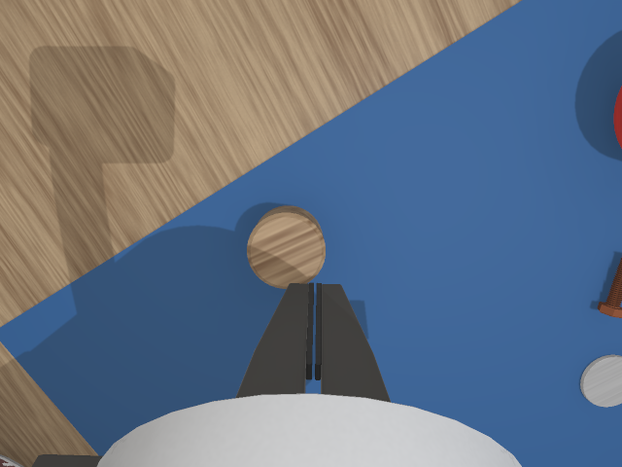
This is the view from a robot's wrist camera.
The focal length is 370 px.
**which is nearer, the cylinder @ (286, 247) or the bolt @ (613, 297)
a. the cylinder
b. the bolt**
a. the cylinder

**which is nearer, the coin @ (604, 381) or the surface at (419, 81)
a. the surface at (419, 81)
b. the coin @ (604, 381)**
a. the surface at (419, 81)

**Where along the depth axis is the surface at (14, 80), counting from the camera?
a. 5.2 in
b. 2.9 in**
a. 5.2 in

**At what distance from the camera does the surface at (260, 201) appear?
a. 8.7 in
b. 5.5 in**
b. 5.5 in

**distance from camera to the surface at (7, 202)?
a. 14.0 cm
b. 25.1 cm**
a. 14.0 cm

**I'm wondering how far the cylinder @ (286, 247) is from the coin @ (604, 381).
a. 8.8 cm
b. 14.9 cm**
b. 14.9 cm

